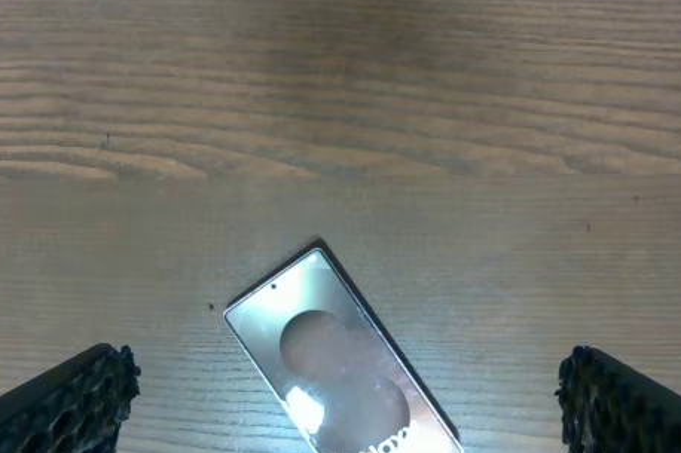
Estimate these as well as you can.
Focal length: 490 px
Prompt: What's the straight-line gap from fingertip to the phone seen at 363,412?
[A] 0.232 meters
[B] 0.805 meters
[C] 0.124 meters
[D] 0.432 meters
Response: A

